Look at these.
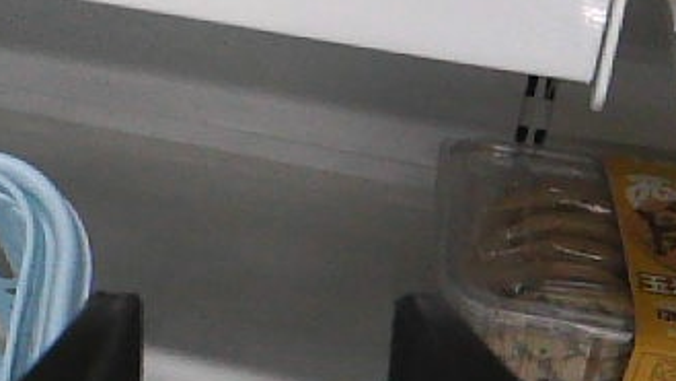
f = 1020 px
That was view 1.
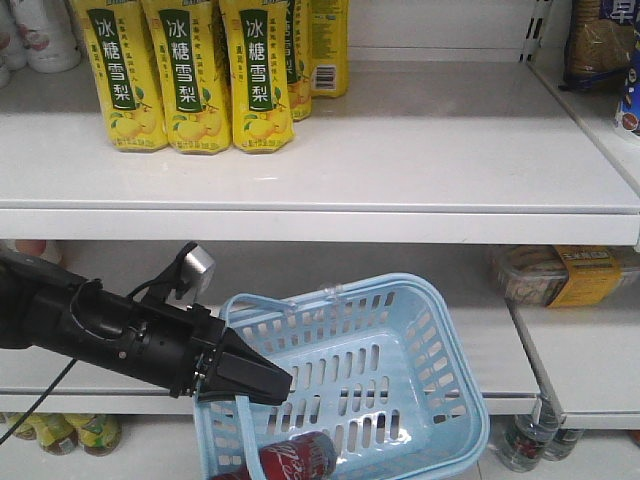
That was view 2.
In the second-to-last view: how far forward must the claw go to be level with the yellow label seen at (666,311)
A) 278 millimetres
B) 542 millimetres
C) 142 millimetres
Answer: A
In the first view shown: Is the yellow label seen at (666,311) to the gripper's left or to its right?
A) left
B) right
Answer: B
